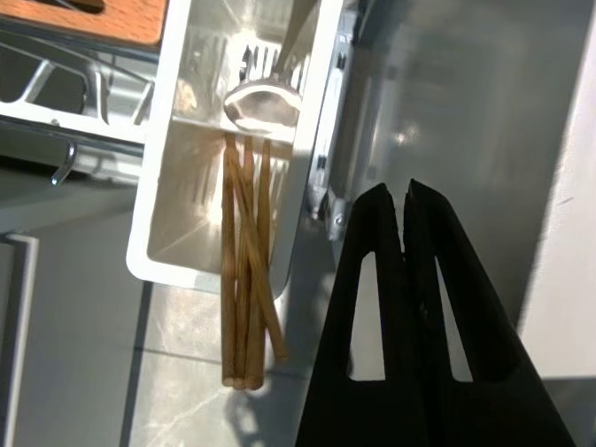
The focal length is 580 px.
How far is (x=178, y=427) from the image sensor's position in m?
0.933

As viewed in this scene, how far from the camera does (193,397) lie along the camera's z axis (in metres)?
0.923

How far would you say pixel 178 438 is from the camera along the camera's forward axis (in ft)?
3.076

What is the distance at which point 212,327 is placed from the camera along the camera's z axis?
2.924 feet

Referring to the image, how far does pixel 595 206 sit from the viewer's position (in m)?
0.107

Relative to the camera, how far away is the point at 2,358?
45.1cm

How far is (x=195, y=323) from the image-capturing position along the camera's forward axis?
89.6cm

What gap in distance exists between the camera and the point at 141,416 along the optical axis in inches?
36.47
